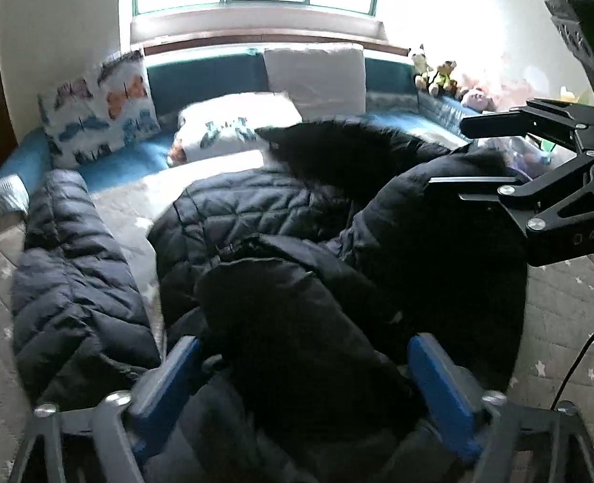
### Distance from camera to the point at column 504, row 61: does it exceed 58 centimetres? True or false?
True

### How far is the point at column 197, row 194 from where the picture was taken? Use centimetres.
About 33.8 centimetres.

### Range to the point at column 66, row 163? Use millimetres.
Roughly 960 millimetres from the viewpoint.

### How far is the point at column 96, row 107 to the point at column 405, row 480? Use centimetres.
The distance is about 144.3 centimetres.

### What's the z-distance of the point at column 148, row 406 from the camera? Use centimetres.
The point at column 148, row 406 sits about 6.4 centimetres away.

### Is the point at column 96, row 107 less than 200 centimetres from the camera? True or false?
True

